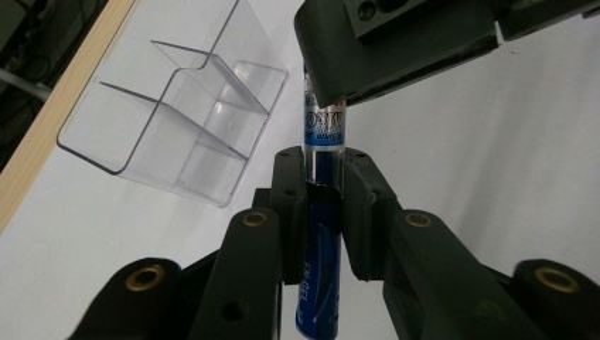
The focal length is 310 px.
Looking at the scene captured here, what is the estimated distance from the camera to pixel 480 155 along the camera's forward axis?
19.5 centimetres

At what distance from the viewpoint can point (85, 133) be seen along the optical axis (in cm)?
18.1

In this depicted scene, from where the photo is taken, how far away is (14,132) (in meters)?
1.404

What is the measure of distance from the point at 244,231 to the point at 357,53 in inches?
1.82

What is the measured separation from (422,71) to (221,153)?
162mm

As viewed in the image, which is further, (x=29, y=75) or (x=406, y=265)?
(x=29, y=75)

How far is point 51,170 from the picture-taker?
0.319m

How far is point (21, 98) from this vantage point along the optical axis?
1.462 meters

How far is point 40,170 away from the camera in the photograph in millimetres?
325

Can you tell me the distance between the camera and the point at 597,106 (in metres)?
0.183

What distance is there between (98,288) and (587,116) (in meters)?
0.377

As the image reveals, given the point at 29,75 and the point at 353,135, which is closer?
the point at 353,135

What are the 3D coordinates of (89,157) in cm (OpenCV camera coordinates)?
(-11.1, -0.6, 16.2)

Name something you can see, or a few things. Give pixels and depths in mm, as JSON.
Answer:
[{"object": "blue pen", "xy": [320, 240], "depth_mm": 93}]

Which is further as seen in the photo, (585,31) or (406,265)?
(585,31)

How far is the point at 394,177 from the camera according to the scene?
20.8 cm

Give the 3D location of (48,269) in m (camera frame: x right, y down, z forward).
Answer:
(-0.232, 0.093, 0.282)

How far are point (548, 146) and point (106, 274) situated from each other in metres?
0.342
